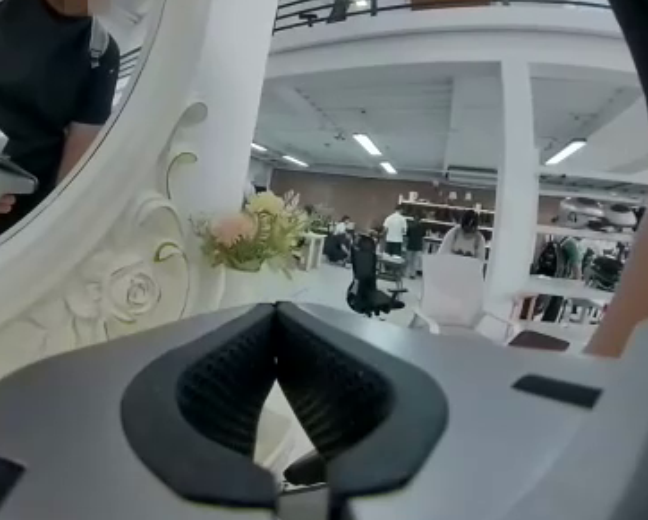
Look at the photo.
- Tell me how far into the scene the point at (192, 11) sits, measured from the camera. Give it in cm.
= 18.7
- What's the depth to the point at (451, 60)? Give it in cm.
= 168.1
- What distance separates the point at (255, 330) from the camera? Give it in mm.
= 100
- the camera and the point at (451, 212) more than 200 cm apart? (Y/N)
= Y
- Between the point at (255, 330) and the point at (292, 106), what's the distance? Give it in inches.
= 148.8
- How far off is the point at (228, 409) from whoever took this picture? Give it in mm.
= 88
